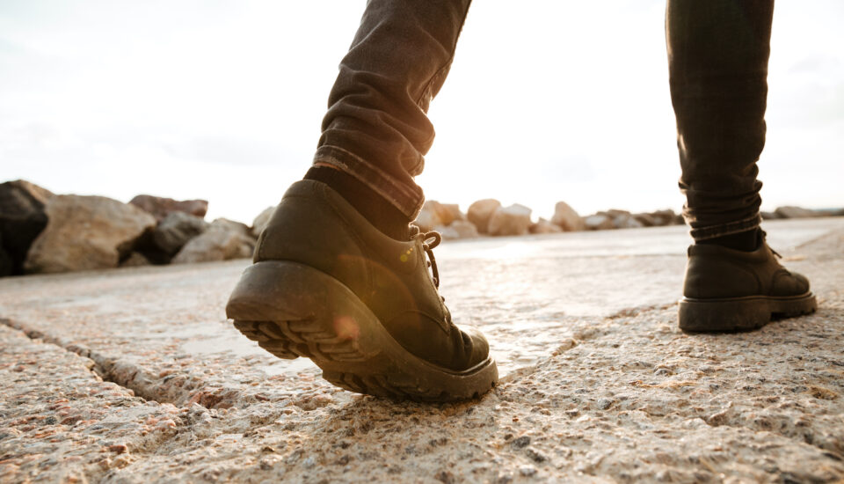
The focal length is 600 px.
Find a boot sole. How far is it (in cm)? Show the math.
Pixel: (342, 337)
Endpoints: (236, 287), (479, 395)
Apparent span = sqrt((479 - 236)**2 + (395 - 287)**2) = 266 px
True span ~ 23.6 cm
Distance = focal length * true span / apparent span = 600 * 23.6 / 266 = 53.2 cm
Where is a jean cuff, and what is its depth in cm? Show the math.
Pixel: (374, 179)
Endpoints: (319, 148), (421, 206)
Apparent span = sqrt((421 - 319)**2 + (206 - 148)**2) = 117 px
True span ~ 11.5 cm
Distance = focal length * true span / apparent span = 600 * 11.5 / 117 = 59.0 cm
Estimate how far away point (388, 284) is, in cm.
58.7
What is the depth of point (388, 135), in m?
0.58
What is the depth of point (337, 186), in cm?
58.1
